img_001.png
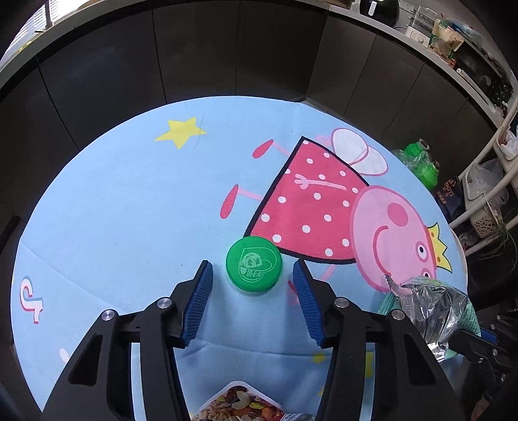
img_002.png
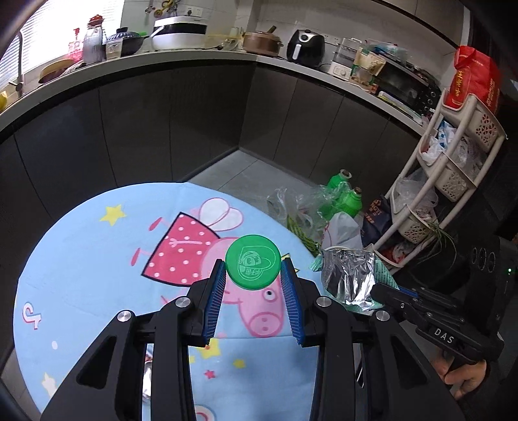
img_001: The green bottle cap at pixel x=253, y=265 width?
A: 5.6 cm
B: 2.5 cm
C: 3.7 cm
C
